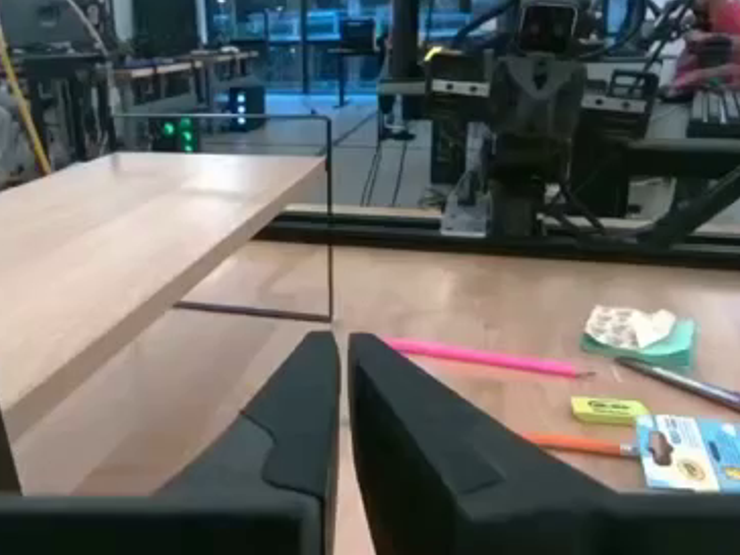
When packing items in order from the camera's right side to its left side, would the gripper be packed after the yellow eraser at (596, 409)? Answer in JSON. Answer: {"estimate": "yes"}
Would an arrow drawn from the gripper pointing toward the pink pencil at (497, 356) aim to the left or right? Answer in JSON. Answer: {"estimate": "right"}
